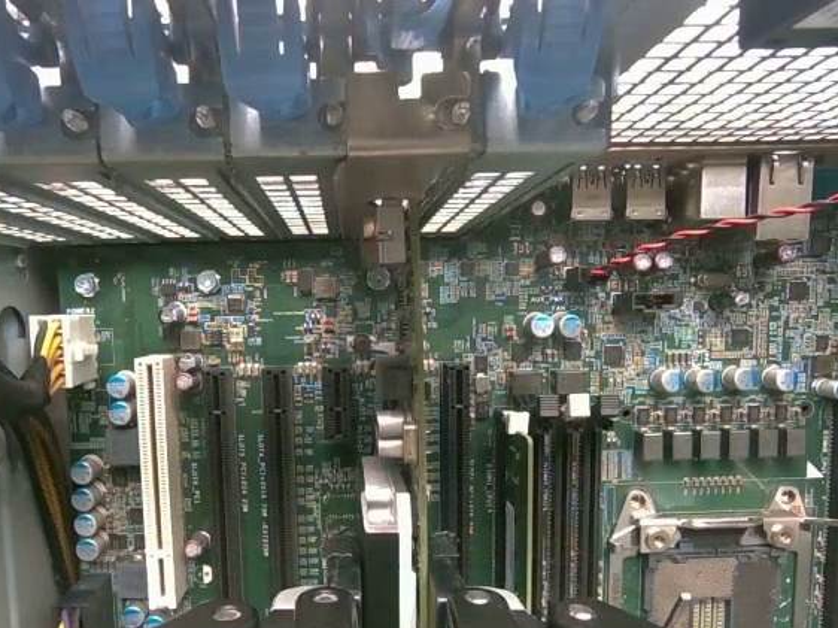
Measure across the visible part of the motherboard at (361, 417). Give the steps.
Real span: about 27.5 cm
Edges: (68, 396), (829, 452)
Span in the image = sqrt((829 - 68)^2 + (452 - 396)^2) = 763 px
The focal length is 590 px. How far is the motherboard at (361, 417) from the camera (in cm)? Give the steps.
Distance from the camera = focal length * real span / span in the image = 590 * 27.5 / 763 = 21.3 cm
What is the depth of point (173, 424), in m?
0.201
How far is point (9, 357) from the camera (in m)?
0.186
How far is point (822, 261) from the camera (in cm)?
20.7
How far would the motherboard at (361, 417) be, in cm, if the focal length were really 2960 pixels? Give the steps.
Distance from the camera = focal length * real span / span in the image = 2960 * 27.5 / 763 = 106.7 cm
